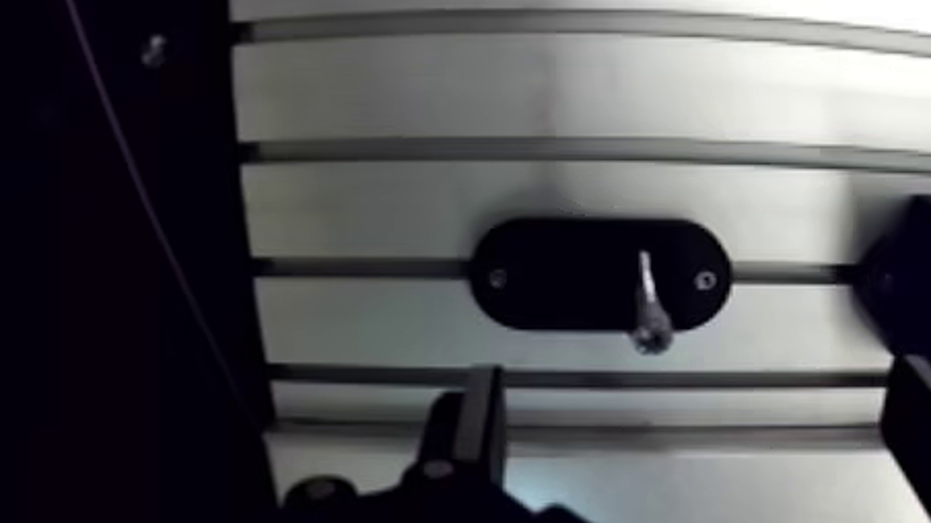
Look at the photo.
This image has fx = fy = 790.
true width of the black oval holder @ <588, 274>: 4.3 cm
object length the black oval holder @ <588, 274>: 10.5 cm
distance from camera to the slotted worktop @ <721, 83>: 29.3 cm
